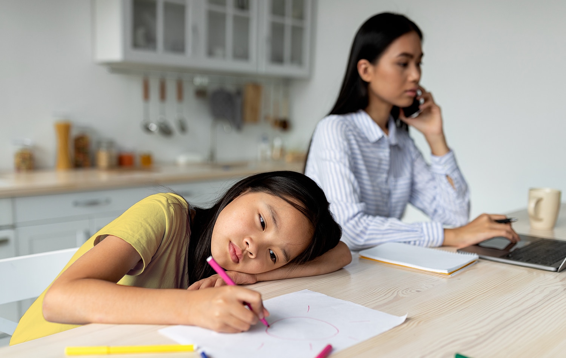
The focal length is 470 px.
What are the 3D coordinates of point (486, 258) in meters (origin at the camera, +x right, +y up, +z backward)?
(0.51, -0.20, -1.17)

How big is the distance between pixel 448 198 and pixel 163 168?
194 cm

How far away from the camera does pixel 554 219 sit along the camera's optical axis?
1.59m

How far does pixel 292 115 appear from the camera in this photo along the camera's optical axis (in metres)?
3.96

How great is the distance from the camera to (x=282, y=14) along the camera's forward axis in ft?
11.7

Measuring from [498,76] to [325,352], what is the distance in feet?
8.43

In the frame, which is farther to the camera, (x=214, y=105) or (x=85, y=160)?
(x=214, y=105)

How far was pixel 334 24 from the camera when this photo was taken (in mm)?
3586

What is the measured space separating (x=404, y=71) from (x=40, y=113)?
2.13 meters

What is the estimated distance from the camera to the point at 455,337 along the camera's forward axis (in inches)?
27.5

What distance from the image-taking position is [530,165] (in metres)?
2.63

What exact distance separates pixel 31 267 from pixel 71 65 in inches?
82.0

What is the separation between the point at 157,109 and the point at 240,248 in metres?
2.51

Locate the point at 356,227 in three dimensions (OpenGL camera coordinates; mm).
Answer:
(207, -136, -1334)

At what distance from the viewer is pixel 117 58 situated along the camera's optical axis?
8.90 ft

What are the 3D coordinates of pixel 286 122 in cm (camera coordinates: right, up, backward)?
(3, 47, -390)

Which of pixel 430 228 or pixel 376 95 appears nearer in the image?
pixel 430 228

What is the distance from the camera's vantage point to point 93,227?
239 centimetres

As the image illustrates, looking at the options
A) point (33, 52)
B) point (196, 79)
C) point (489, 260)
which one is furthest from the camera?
point (196, 79)

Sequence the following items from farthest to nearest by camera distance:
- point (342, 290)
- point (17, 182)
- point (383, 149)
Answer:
point (17, 182) > point (383, 149) > point (342, 290)

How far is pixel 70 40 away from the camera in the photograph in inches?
110

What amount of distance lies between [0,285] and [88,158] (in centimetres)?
200

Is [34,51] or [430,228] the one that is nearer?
[430,228]
